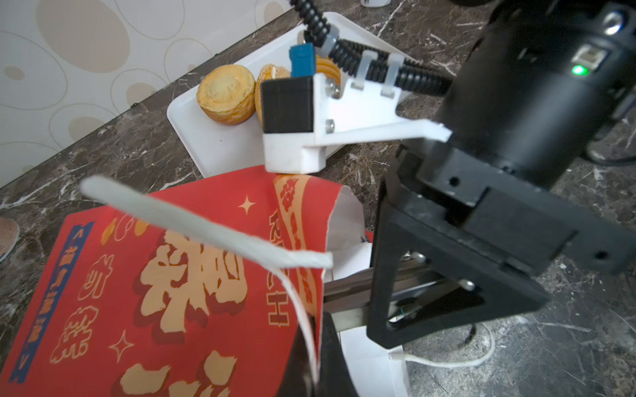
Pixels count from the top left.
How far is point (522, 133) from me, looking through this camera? In this image, the depth of point (522, 133) is roughly 8.1 cm.
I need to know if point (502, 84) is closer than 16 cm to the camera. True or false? true
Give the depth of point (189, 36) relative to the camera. The picture puts point (189, 36) at a depth of 44.5 cm.
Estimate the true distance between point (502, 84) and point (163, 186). Point (163, 186) lies at a distance from point (502, 84) of about 39.1 cm.
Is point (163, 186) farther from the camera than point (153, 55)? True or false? false
